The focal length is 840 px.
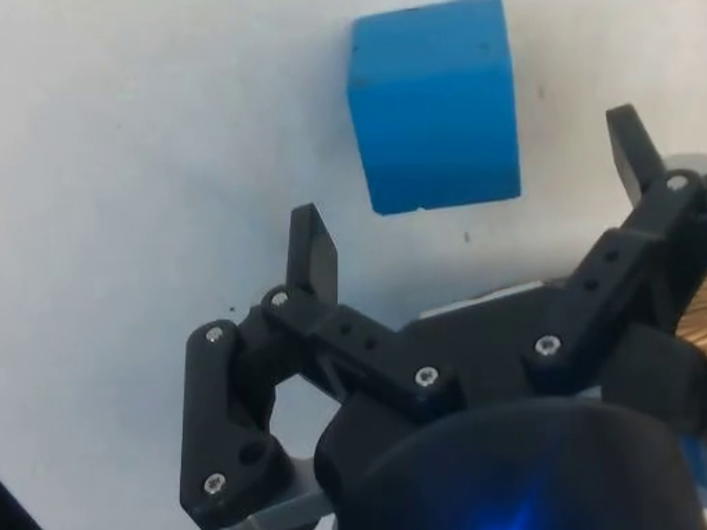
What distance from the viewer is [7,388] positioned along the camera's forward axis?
42.9cm

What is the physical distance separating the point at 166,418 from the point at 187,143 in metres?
0.169

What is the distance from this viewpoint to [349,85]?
257 mm

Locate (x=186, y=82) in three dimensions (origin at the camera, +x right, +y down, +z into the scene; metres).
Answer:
(-0.061, -0.067, 0.312)

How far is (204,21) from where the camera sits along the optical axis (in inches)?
11.69

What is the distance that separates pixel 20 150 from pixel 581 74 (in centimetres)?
21.6

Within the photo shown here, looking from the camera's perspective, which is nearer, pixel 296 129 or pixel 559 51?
pixel 559 51

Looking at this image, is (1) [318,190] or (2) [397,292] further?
(2) [397,292]

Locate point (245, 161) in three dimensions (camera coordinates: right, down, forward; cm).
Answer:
(-4.2, -4.1, 33.1)

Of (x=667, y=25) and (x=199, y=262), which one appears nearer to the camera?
(x=667, y=25)

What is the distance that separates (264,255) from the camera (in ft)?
1.184

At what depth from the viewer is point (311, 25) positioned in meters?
0.295

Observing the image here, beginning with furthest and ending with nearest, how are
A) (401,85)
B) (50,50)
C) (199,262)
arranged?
(199,262), (50,50), (401,85)

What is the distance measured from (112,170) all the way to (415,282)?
5.26 inches

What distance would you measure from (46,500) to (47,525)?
26 millimetres

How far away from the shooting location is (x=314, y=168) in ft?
1.087

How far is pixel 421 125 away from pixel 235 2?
0.273ft

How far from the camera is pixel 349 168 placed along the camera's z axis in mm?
330

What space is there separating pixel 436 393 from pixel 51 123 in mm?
244

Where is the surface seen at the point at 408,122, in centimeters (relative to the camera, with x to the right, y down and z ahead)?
(1.7, -4.3, 25.8)

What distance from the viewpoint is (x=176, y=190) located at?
1.126ft

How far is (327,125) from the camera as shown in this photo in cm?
31.8

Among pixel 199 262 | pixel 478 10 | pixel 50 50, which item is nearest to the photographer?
pixel 478 10
